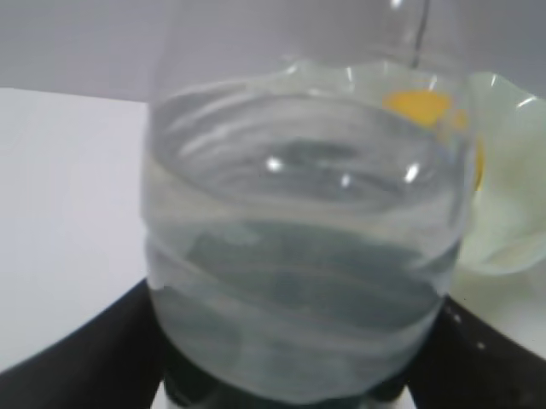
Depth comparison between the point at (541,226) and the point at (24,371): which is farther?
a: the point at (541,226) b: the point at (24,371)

a: the point at (541,226)

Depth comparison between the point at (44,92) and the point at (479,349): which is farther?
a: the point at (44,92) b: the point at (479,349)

a: the point at (44,92)

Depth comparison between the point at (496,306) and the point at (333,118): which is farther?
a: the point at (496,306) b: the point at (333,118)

b: the point at (333,118)

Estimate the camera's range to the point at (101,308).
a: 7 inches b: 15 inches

a: 7 inches

